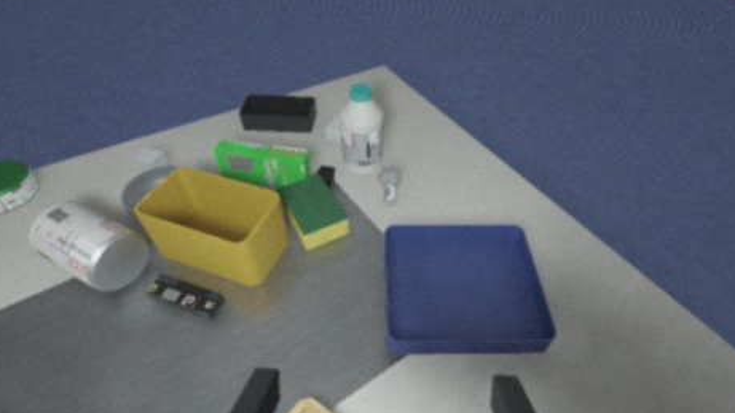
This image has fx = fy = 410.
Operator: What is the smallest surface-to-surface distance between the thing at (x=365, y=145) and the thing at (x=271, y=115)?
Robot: 8.5cm
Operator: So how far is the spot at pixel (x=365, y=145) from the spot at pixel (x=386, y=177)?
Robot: 5.6cm
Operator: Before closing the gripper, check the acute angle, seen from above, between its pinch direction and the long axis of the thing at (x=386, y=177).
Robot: 89 deg
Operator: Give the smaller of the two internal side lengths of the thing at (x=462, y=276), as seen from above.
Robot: 15.5cm
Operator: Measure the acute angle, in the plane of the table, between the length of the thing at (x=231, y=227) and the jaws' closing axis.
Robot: 18 deg
